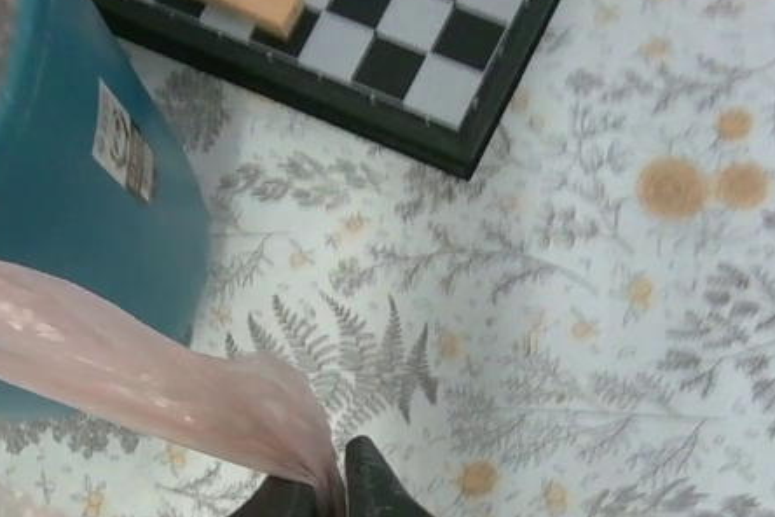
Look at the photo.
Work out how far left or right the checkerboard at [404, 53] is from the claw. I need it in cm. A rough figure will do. right: 4 cm
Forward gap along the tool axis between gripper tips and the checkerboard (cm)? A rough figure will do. approximately 35 cm
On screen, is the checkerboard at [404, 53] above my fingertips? yes
